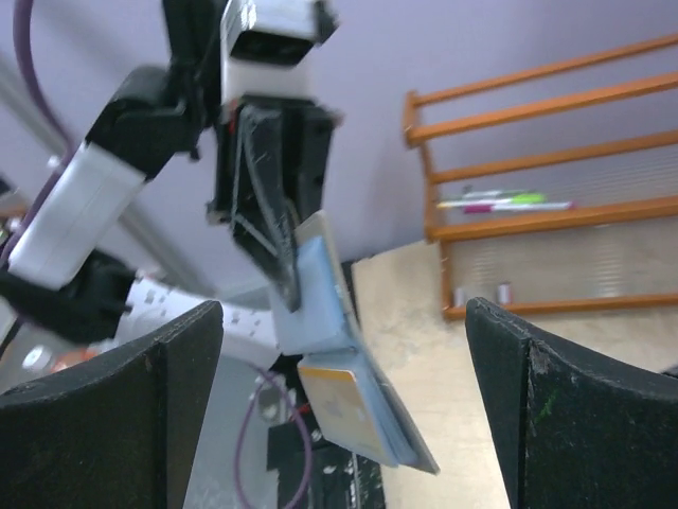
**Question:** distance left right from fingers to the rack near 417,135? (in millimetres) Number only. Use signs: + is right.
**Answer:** 90

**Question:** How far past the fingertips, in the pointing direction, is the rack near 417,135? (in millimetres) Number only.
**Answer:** 358

